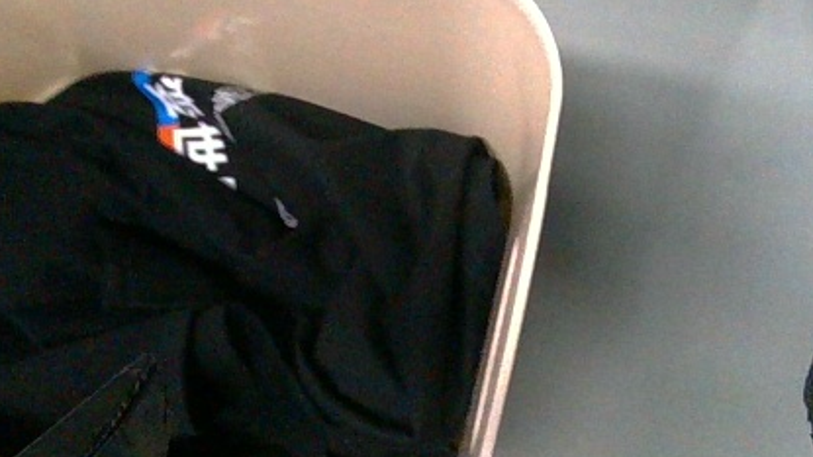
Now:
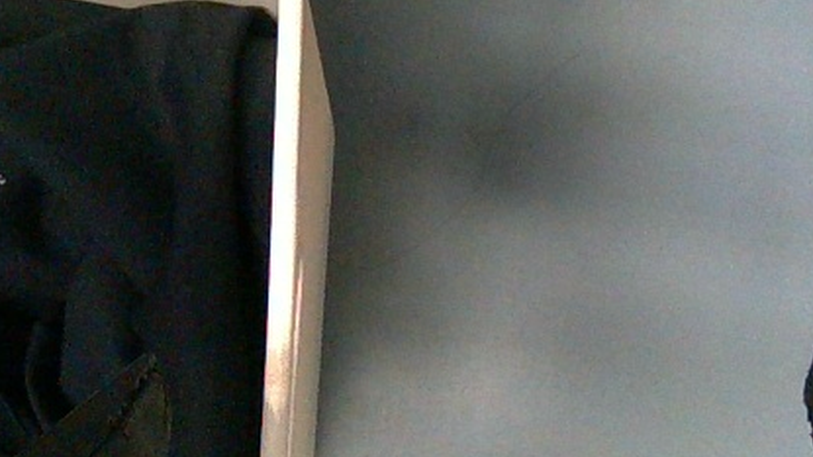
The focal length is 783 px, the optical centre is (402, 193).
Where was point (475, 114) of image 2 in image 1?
[604, 232]
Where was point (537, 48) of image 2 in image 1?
[654, 193]
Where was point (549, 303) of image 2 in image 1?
[642, 372]
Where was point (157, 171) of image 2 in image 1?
[406, 227]
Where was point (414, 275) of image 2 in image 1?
[547, 336]
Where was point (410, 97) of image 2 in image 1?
[561, 214]
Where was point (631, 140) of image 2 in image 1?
[715, 266]
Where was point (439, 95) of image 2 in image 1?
[581, 215]
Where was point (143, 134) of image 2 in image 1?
[401, 204]
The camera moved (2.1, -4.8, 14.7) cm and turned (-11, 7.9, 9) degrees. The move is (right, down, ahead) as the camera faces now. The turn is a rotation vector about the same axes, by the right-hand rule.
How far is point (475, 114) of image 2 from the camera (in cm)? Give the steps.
Same point in image 1: (604, 232)
Lens distortion: small
Corrected for the turn = (604, 232) rotated by (11, -7.9, -9) degrees = (486, 59)
Disparity in y = 59 - 114 = -55 px
Pixels from centre = 59 - 193 = -134 px
Depth = (focal length · move down - pixels from centre · move ahead) / disparity = (783 · (-4.8) - (-134) · 14.7) / (-55) = (-3758.4 - (-1969.8)) / (-55) = -1788.6 / (-55) = 32.5 cm
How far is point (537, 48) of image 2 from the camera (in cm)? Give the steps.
Same point in image 1: (654, 193)
Lens distortion: small
Corrected for the turn = (654, 193) rotated by (11, -7.9, -9) degrees = (529, 13)
Disparity in y = 13 - 48 = -35 px
Pixels from centre = 13 - 193 = -180 px
Depth = (focal length · move down - pixels from centre · move ahead) / disparity = (783 · (-4.8) - (-180) · 14.7) / (-35) = (-3758.4 - (-2646)) / (-35) = -1112.4 / (-35) = 31.8 cm
